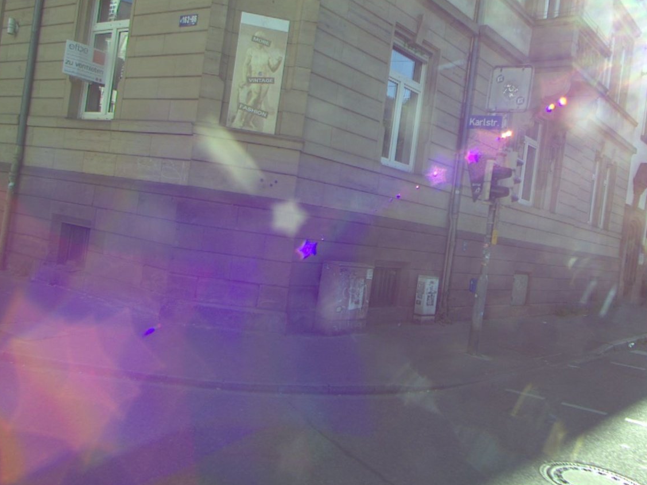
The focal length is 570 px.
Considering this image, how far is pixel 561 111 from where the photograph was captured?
13519 millimetres

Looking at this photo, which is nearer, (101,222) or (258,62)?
(258,62)

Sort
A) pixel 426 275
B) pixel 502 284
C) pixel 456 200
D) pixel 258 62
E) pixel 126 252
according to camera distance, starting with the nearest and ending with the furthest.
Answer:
1. pixel 258 62
2. pixel 126 252
3. pixel 426 275
4. pixel 456 200
5. pixel 502 284

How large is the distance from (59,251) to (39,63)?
3.19m

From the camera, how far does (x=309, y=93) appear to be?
755 centimetres

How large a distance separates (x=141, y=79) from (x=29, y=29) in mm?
3170

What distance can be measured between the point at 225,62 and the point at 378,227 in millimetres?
3344

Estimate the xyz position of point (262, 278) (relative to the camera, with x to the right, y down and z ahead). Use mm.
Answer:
(-788, 444, 7512)

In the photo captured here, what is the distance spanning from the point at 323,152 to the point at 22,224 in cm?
543

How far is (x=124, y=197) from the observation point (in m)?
8.28

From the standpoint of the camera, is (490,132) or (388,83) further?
(490,132)

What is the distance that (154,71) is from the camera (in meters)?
8.15

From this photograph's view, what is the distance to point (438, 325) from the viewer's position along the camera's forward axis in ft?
29.9

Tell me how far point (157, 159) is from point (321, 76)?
101 inches

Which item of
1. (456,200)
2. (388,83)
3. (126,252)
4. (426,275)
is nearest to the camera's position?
(126,252)

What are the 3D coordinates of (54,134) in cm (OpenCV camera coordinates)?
(-440, -172, 952)

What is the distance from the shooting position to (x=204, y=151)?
7.44 meters

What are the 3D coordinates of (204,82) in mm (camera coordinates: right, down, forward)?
(-1541, -2001, 7403)

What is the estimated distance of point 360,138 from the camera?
8601mm

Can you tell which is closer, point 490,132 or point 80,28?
point 80,28

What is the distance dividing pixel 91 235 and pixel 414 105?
5.91 meters

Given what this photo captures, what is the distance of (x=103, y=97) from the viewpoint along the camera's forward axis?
438 inches

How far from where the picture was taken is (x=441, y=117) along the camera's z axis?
1017cm
